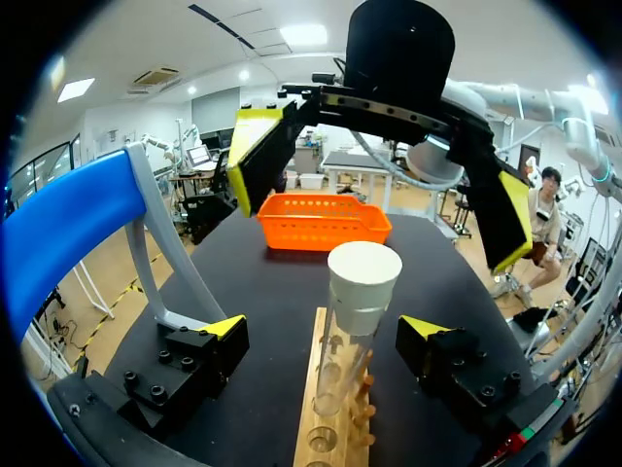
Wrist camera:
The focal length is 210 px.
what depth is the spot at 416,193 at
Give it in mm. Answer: about 3778 mm
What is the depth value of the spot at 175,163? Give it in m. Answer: about 2.008 m
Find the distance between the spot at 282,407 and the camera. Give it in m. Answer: about 0.178 m
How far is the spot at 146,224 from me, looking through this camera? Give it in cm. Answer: about 15.0 cm
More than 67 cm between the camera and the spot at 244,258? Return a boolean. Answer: false
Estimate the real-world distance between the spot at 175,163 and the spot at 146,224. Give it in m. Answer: about 2.694 m
